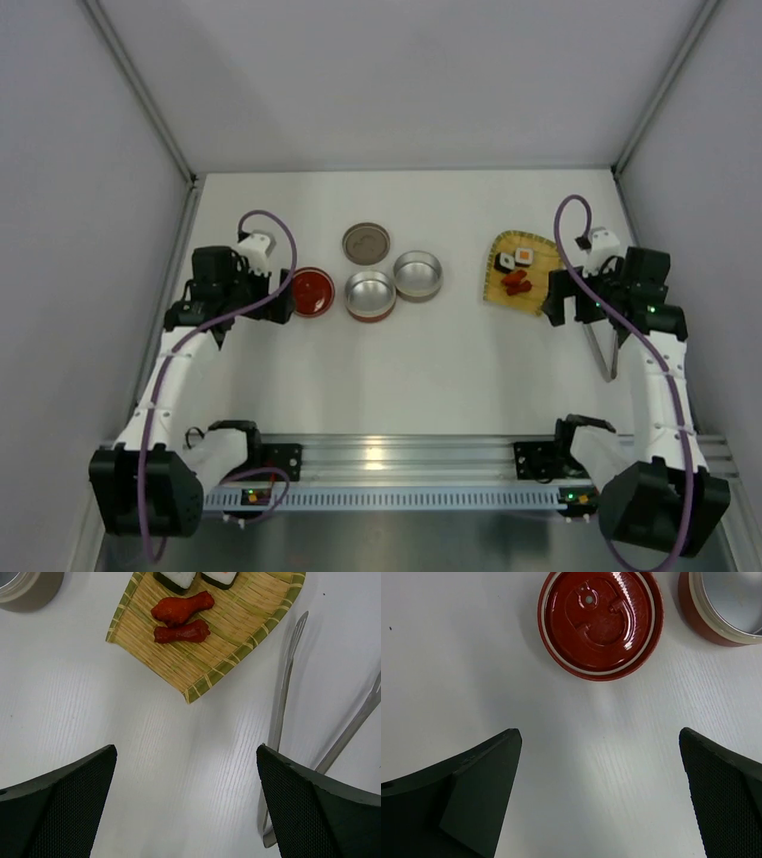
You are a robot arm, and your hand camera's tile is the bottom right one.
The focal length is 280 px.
Q1. Horizontally speaking, is the empty tin at 750,579 right of the tool tip? True or false?
A1. true

Q2. Along the gripper's forward direction, how far do the fingertips have left to the empty tin at 750,579?
A2. 19.3 cm

Q3. How far would the fingers have to move in a straight line to touch the red lid at 600,612?
A3. 14.6 cm

